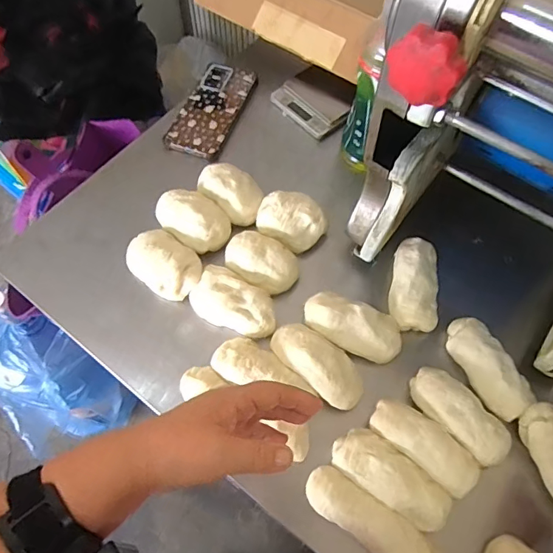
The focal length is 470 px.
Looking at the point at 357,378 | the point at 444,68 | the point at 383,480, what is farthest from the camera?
the point at 357,378

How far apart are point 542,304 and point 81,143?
767mm

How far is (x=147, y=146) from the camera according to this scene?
63.7 centimetres

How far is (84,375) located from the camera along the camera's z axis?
38.45 inches

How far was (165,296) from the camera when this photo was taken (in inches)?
20.77

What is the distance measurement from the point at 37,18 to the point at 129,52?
0.158 metres

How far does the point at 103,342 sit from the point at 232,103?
1.235ft

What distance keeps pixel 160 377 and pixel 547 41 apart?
445 millimetres

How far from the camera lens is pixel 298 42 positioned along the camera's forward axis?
2.203 ft

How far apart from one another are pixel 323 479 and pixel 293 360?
0.114 metres

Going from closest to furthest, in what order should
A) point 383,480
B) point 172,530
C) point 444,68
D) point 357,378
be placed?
point 444,68
point 383,480
point 357,378
point 172,530

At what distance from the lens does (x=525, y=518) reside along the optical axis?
46.6 centimetres

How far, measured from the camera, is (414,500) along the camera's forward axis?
0.418m

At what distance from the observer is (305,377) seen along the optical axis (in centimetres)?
46.0

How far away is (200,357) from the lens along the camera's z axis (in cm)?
52.1

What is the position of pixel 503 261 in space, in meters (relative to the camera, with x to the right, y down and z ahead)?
(0.286, -0.020, 0.590)

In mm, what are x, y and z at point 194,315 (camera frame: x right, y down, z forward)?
(-94, 45, 536)

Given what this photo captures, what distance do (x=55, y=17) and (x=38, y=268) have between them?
0.483 meters

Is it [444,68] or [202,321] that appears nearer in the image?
[444,68]

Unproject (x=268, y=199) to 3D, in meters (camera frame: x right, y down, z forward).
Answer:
(-0.009, -0.093, 0.565)

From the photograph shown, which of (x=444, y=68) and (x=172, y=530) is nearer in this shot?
(x=444, y=68)

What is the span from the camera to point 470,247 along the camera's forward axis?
596 mm

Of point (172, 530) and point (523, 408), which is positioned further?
point (172, 530)
